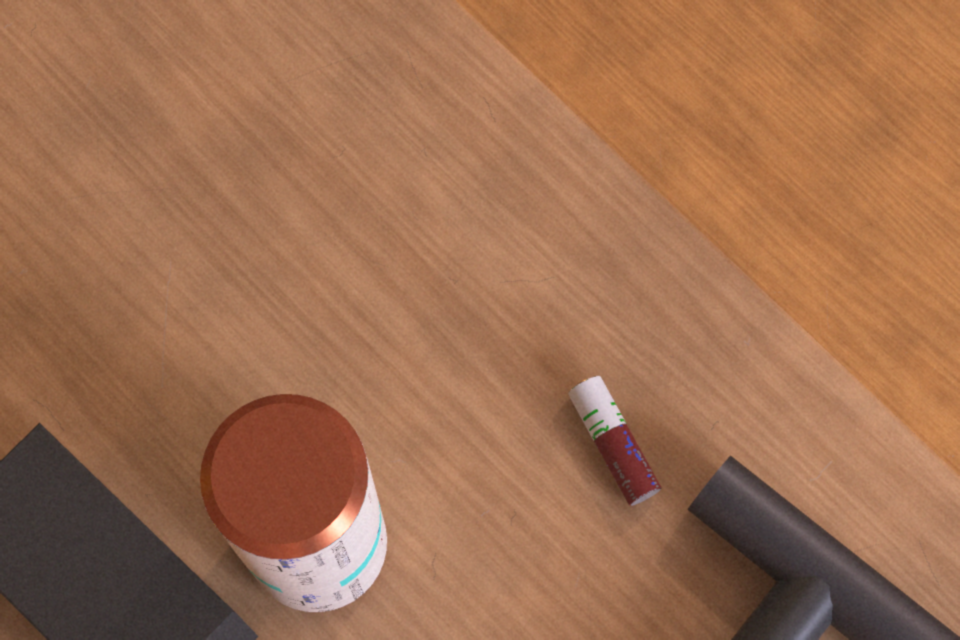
Tell me the distance between the camera and the battery at x=614, y=440.
About 0.697 m.
What distance separates the can at x=296, y=501 from the camera?
About 0.569 m.
As seen in the photo, which lies farther from the camera: the spot at pixel x=120, y=615 or the spot at pixel x=838, y=244?
The spot at pixel x=838, y=244.
checking depth order, the spot at pixel x=320, y=446 or the spot at pixel x=787, y=624 nearer the camera?
The spot at pixel x=320, y=446.
Based on this photo, what's the distance between the battery at x=614, y=440 and the can at x=296, y=501?
About 0.168 m.
How far off is the spot at pixel x=582, y=239 from whoever took this picture?
About 0.735 m.
